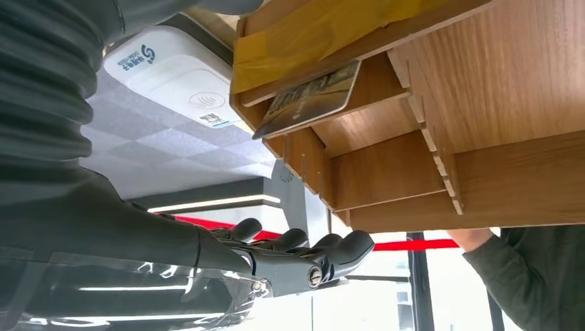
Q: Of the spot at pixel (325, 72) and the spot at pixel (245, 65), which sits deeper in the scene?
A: It's the spot at pixel (245, 65).
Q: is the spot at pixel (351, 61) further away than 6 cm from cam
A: Yes
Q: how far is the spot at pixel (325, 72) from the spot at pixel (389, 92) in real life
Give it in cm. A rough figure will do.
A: Approximately 3 cm.
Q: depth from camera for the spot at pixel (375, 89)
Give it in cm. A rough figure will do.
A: Around 16 cm.
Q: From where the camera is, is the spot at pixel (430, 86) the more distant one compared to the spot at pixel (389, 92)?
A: Yes
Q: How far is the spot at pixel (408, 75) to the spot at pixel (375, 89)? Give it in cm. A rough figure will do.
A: Looks like 2 cm.
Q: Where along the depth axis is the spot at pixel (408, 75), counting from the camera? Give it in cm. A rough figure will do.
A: Maybe 15 cm.
